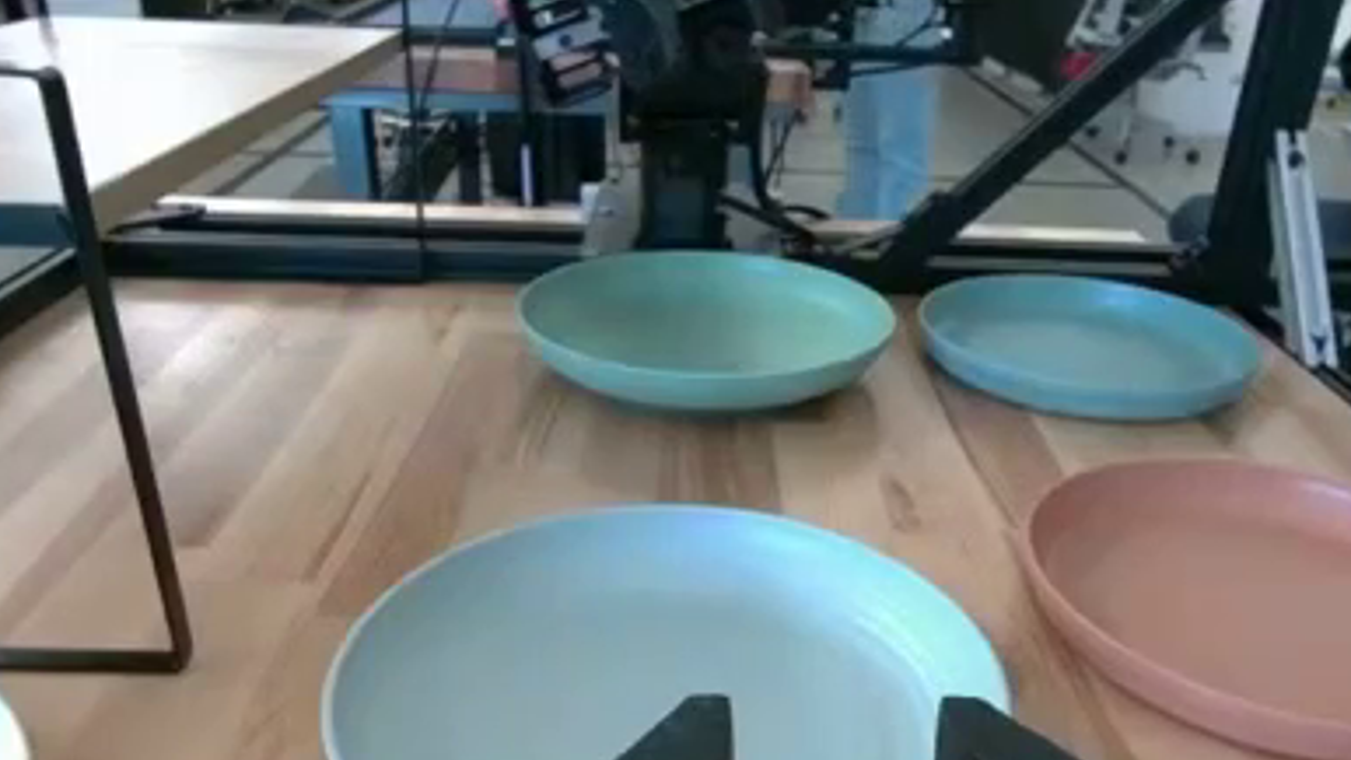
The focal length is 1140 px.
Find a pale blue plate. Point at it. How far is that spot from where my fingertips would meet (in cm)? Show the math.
Where the fingertips would meet: pixel (851, 751), depth ≈ 11.0 cm
Pale blue plate: pixel (1083, 348), depth ≈ 66.0 cm
Ahead = object depth - fingertip depth = 66.0 - 11.0 = 55.0 cm
Right of the fingertips ≈ 18.7 cm
Down from the fingertips ≈ -13.8 cm
Total distance = √(ahead² + right² + down²) = √(55.0² + 18.7² + (-13.8)²) = 59.7 cm
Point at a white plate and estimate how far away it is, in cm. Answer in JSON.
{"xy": [533, 649], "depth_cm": 38.4}
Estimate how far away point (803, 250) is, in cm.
74.3
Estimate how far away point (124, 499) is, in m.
0.467
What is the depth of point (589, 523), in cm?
41.2
